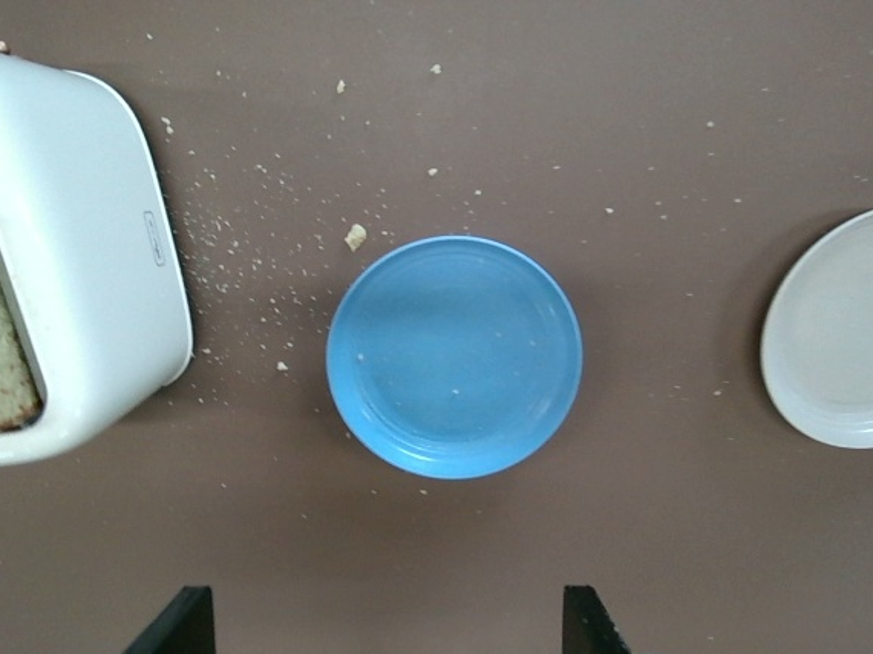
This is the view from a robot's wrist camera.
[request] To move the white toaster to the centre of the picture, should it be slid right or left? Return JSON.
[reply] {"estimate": "right"}
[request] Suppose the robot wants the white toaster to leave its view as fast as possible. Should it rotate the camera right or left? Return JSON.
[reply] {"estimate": "right"}
